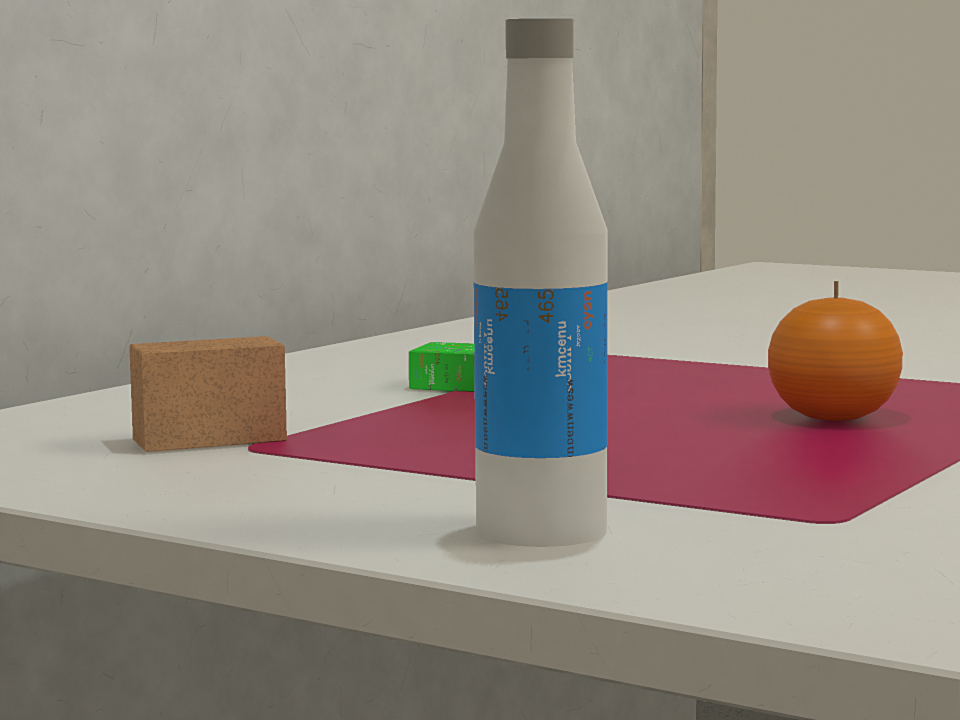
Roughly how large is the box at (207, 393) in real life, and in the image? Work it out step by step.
Real span ≈ 8.6 cm
Opposite edges: (131, 398), (285, 389)
Apparent span = √((285 - 131)² + (398 - 389)²) = 154 px
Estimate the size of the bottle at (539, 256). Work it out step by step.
Real span ≈ 23.1 cm
Opposite edges: (538, 18), (542, 546)
Apparent span = √((542 - 538)² + (546 - 18)²) = 528 px
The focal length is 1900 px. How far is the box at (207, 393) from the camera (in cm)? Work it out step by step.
Depth = focal length × real span / apparent span = 1900 × 8.6 / 154 = 106.1 cm
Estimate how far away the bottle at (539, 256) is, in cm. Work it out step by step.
Depth = focal length × real span / apparent span = 1900 × 23.1 / 528 = 83.1 cm
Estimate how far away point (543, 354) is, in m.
0.830
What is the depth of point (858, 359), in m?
1.093
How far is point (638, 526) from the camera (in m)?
0.879
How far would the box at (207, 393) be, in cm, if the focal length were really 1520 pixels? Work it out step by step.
Depth = focal length × real span / apparent span = 1520 × 8.6 / 154 = 84.9 cm
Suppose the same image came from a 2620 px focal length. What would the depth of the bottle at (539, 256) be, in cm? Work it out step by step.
Depth = focal length × real span / apparent span = 2620 × 23.1 / 528 = 114.6 cm
